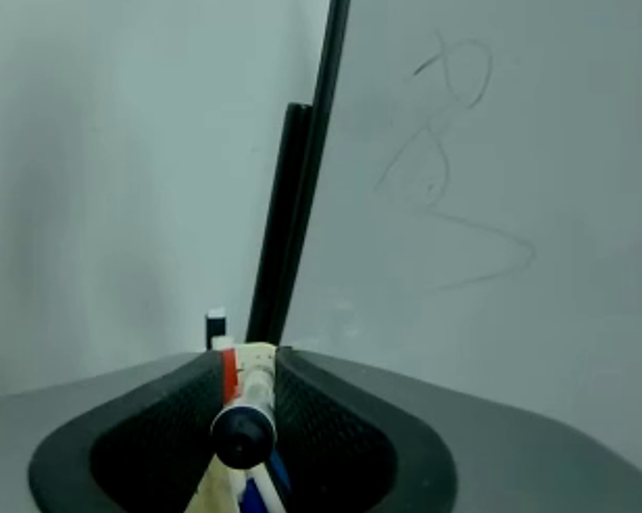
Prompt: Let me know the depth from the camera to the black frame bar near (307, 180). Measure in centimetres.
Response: 18.6 centimetres.

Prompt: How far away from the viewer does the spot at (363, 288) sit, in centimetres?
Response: 14.2 centimetres.

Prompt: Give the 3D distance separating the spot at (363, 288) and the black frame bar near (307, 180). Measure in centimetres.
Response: 7.9 centimetres.

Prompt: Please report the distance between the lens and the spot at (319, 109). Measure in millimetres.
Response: 169 millimetres.

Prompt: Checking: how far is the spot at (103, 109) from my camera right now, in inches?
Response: 15.9 inches.

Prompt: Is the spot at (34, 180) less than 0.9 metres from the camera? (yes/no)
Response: Yes.

